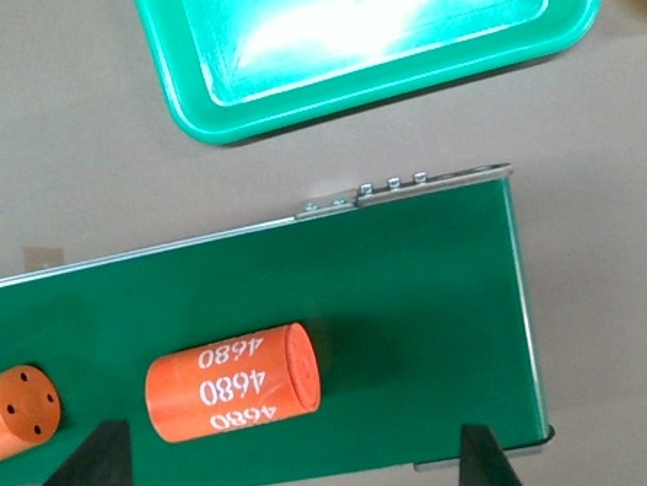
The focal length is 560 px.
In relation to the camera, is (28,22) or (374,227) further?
(28,22)

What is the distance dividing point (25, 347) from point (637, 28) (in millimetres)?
400

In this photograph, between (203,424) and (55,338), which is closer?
(203,424)

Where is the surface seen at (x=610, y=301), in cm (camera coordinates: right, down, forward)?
(18.4, 3.7, 35.6)

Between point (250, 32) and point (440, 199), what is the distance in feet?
0.525

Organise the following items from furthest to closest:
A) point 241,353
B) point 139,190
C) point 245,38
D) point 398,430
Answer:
point 139,190 > point 245,38 > point 398,430 > point 241,353

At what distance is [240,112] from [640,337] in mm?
294

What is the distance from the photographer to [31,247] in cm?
39.0

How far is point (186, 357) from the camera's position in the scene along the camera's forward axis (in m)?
0.297

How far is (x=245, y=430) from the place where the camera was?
0.322 m

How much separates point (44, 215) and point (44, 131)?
57 millimetres

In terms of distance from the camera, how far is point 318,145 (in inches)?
13.93

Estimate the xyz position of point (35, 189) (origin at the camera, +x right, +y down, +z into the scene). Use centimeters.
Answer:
(-19.4, -3.6, 38.1)

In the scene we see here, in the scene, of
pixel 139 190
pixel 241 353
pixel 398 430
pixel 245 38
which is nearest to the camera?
pixel 241 353

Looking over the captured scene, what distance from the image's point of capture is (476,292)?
29.6 centimetres

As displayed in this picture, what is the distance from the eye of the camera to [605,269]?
0.352m

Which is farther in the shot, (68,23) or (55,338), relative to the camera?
(68,23)

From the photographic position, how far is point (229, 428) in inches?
11.40

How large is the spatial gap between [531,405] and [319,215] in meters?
0.157

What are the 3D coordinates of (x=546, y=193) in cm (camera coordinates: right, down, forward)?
(13.9, -3.1, 34.5)

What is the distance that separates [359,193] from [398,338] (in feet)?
0.283

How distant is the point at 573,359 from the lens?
367mm

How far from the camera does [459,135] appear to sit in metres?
0.343
